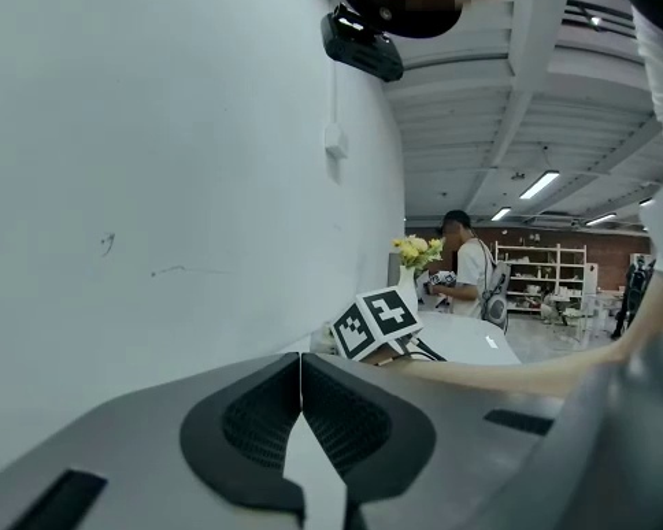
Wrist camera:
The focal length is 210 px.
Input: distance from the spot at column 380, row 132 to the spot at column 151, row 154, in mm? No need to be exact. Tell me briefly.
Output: Somewhere around 1403 mm.
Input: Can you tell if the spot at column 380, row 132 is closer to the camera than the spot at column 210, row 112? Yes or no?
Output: no
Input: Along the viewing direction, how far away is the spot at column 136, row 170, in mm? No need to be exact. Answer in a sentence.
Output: The camera is 163 mm from the spot at column 136, row 170.
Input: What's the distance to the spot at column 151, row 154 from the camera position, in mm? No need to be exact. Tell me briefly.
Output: Approximately 175 mm.
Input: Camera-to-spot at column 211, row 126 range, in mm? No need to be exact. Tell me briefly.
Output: 243 mm.
